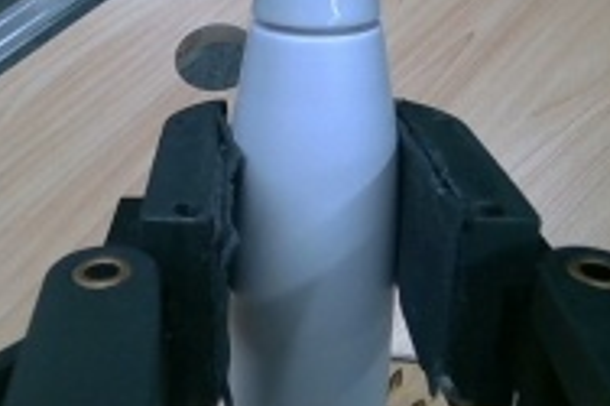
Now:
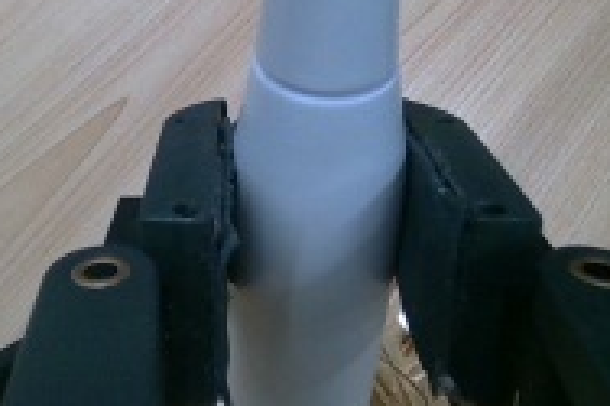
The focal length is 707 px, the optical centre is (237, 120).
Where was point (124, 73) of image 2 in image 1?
hidden
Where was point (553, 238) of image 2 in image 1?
hidden
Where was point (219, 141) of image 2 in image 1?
on the gripper
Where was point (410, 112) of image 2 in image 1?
on the gripper
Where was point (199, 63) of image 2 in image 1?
hidden
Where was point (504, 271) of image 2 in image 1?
on the gripper
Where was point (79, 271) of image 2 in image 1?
on the gripper
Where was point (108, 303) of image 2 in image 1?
on the gripper
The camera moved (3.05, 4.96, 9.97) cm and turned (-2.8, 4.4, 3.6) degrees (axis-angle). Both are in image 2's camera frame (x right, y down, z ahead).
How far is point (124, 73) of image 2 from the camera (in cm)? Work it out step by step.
Same point in image 1: hidden, so can't triangulate
Depth by eye: about 25.6 cm
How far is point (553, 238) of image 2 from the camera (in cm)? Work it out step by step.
Same point in image 1: hidden, so can't triangulate
Depth by eye: about 21.8 cm
